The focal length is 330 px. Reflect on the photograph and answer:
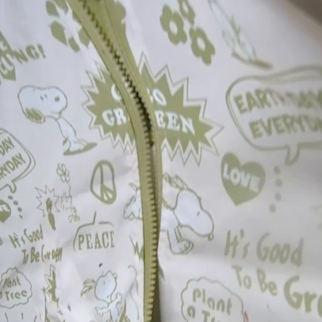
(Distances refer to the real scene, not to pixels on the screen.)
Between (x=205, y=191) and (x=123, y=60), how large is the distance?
8.6 cm

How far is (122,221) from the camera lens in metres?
0.246

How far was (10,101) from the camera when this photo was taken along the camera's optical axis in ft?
0.893

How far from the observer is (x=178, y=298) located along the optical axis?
0.665 feet

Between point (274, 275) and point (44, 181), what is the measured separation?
21.3 cm

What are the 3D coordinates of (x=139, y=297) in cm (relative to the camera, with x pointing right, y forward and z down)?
(-1.4, 22.7, 8.8)

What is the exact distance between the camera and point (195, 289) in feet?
0.631

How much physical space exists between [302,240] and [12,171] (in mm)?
255

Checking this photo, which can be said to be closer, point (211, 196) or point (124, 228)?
point (211, 196)

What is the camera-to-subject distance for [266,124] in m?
0.156

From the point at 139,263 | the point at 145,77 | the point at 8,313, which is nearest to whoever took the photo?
the point at 145,77

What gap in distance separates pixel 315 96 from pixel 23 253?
0.965 feet

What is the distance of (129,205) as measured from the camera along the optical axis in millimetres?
240

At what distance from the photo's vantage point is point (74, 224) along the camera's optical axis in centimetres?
28.9

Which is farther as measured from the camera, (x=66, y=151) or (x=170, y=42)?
(x=66, y=151)

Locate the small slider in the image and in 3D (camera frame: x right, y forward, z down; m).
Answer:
(147,108), at (-0.006, 0.217, -0.029)

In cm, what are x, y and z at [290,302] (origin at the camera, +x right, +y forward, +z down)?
(6.4, 14.7, 6.5)

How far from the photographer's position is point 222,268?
0.179 m
